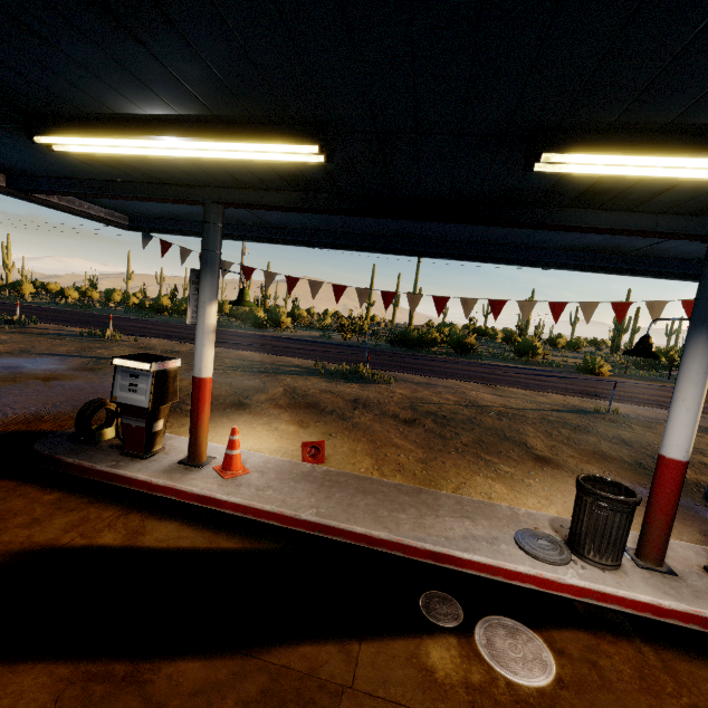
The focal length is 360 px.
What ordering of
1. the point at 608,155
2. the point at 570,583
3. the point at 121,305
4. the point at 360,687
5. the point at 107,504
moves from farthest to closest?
the point at 121,305
the point at 107,504
the point at 570,583
the point at 360,687
the point at 608,155

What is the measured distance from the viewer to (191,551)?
3950 millimetres

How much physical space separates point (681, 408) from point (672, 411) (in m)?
0.10

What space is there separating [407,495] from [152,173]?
5724mm

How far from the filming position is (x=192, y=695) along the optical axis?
2.55m

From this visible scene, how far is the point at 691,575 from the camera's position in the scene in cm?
428

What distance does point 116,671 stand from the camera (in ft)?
8.65

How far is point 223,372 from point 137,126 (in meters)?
9.91

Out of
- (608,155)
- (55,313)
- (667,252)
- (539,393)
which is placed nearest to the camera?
(608,155)

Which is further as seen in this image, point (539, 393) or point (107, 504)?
point (539, 393)

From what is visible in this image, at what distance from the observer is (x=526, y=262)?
6.41 metres

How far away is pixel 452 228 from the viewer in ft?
18.6

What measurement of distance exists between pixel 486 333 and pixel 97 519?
52.0 m

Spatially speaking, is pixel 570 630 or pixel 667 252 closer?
pixel 570 630

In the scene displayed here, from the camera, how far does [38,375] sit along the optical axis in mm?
9785

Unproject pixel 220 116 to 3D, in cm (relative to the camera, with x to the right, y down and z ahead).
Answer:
(-112, -198, 299)

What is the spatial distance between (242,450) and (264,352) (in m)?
11.1

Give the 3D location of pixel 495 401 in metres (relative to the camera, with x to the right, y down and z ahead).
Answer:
(4.77, 1.61, 12.08)

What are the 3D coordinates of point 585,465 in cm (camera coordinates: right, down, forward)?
(496, 238, 766)

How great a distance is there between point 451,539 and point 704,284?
4.12m

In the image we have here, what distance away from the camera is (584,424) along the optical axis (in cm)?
1042

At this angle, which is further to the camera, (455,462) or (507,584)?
(455,462)

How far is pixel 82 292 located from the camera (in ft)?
163
